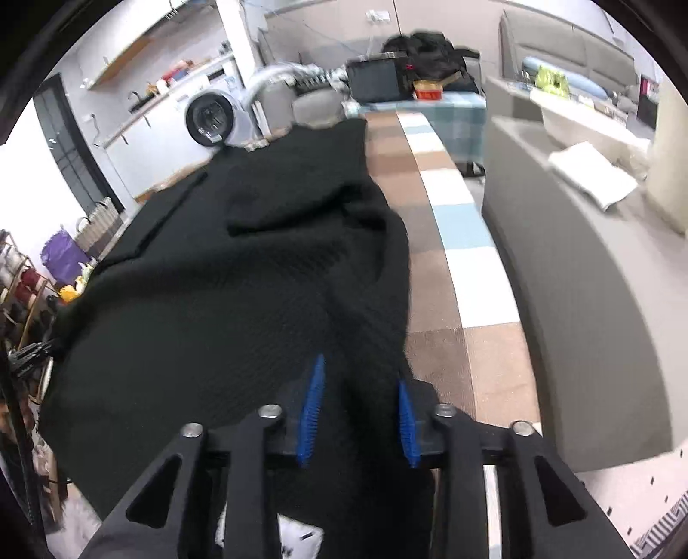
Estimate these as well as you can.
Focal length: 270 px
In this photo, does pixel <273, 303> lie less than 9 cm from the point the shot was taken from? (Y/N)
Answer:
N
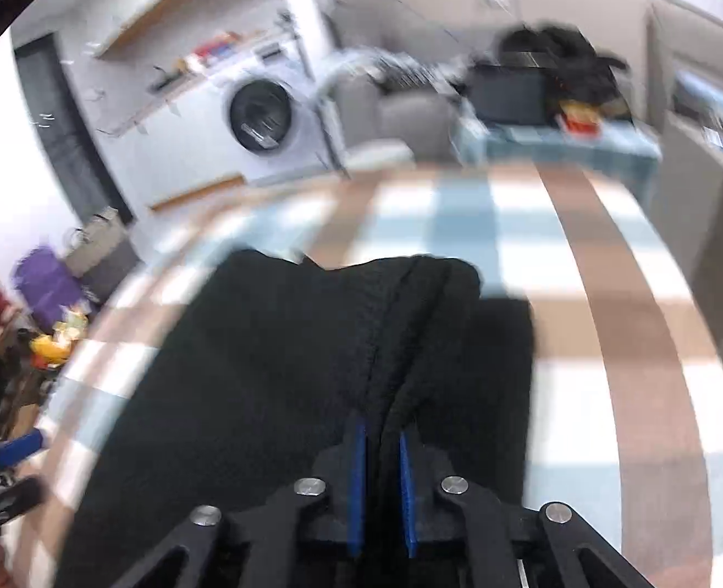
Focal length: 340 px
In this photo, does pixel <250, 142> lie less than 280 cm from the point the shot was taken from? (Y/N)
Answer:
Y
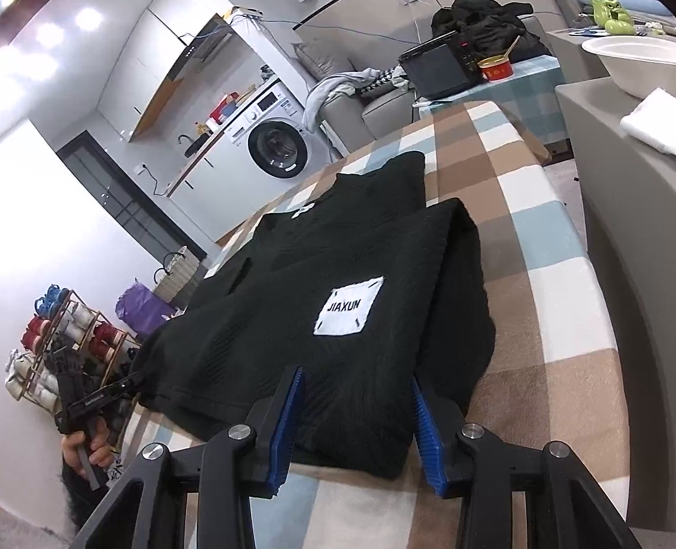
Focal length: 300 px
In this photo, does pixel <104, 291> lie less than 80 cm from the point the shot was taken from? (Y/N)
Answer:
N
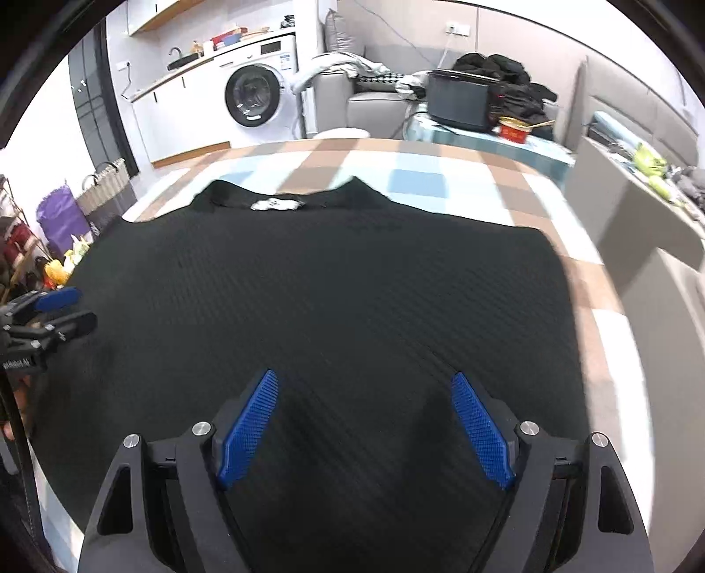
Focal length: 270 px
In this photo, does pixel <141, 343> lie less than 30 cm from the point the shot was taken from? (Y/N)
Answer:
Y
